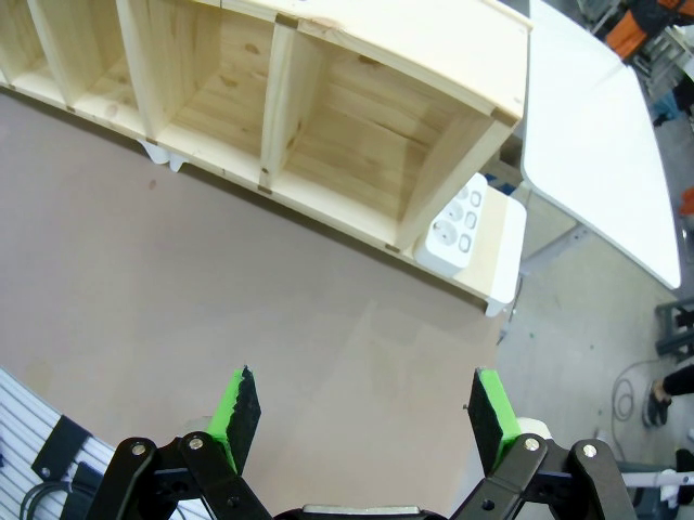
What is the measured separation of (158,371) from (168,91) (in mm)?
379

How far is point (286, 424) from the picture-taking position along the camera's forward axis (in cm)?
47.3

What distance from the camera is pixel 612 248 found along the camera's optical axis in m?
2.08

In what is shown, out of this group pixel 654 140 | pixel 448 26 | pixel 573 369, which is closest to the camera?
pixel 448 26

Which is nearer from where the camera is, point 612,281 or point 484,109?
point 484,109

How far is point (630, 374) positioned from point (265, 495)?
2.21m

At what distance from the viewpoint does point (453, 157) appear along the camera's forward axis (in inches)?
15.52

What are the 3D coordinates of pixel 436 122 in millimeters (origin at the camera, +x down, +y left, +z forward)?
(-213, -130, 540)

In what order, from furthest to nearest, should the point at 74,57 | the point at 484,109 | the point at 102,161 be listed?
1. the point at 102,161
2. the point at 74,57
3. the point at 484,109

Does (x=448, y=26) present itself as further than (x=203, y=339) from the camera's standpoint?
No

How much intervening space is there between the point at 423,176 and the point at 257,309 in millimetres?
295

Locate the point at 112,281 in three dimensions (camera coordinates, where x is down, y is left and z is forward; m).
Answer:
(0.019, 0.328, 0.479)

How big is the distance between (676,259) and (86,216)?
1.38 m

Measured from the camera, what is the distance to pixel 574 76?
1030 mm

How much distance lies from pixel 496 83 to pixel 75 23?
55.9cm

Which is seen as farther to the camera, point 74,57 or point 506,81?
point 74,57

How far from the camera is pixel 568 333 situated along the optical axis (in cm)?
175.0

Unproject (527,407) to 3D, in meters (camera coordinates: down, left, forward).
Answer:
(0.622, -0.798, 1.539)

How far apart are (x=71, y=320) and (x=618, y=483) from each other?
1.918 feet

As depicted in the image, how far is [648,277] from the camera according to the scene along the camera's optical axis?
2115mm

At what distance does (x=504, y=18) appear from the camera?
345mm

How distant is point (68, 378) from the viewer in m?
0.42

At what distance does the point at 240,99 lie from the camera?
0.55 m
